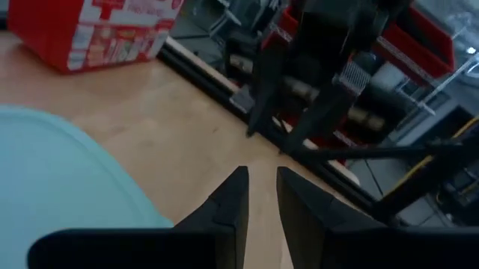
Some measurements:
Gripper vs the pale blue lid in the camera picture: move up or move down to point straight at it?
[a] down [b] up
a
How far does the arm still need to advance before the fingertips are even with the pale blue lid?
28 mm
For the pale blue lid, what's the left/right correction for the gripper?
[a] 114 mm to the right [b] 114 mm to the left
b
